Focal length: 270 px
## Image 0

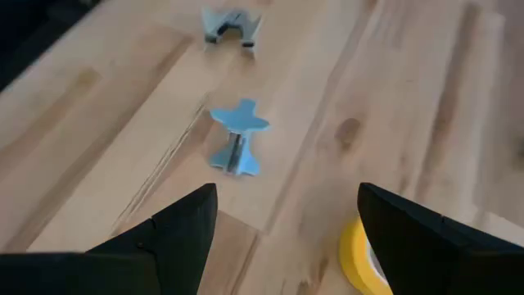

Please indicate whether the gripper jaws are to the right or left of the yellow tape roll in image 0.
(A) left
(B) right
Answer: A
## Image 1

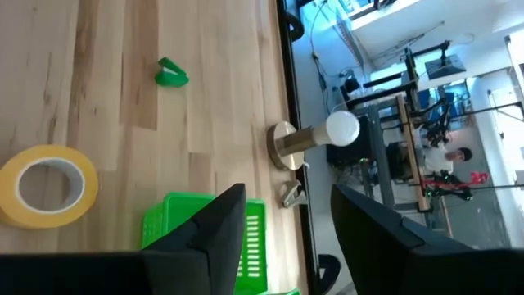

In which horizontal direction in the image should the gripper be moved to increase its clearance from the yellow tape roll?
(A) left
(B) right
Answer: B
